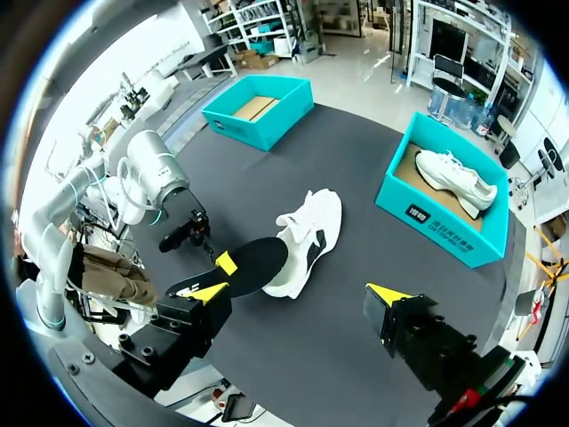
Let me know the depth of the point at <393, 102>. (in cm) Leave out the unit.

168.8

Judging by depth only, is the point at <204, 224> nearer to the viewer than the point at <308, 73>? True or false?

True

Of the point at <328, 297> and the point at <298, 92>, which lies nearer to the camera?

point at <328, 297>

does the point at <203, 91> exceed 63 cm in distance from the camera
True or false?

True

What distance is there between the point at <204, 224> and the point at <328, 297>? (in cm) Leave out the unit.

31.8

